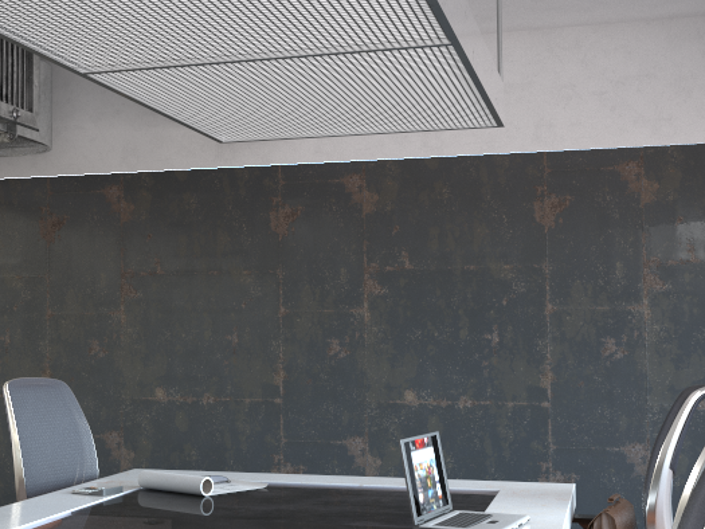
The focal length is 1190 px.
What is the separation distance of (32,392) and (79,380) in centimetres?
364

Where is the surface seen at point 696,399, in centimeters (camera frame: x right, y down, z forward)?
(117, 46, 424)

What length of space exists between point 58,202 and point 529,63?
11.5 feet

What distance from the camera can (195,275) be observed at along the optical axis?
8456mm

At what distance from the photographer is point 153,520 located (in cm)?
384

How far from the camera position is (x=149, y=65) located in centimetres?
415

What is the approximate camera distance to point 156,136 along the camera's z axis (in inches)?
338

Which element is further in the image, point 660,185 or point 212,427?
point 212,427

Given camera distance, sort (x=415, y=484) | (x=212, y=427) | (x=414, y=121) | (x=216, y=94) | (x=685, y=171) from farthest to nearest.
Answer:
(x=212, y=427)
(x=685, y=171)
(x=414, y=121)
(x=216, y=94)
(x=415, y=484)

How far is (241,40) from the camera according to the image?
390 centimetres

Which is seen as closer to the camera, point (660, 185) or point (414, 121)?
point (414, 121)

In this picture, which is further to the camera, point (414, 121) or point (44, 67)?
point (44, 67)

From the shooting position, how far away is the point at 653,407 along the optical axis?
25.5 ft

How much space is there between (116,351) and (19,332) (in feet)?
2.63

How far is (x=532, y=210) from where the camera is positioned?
799 centimetres

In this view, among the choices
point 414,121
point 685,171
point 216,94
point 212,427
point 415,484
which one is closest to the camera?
point 415,484

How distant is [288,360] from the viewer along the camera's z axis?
828cm

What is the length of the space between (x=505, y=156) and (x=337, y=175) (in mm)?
1137

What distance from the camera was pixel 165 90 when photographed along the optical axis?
15.3 ft

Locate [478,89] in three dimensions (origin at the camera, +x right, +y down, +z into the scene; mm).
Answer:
(481, -676, 4685)

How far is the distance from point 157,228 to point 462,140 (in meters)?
2.25

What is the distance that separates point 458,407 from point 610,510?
146 inches

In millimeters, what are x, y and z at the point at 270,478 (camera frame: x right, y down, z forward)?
(-342, 893, 4952)
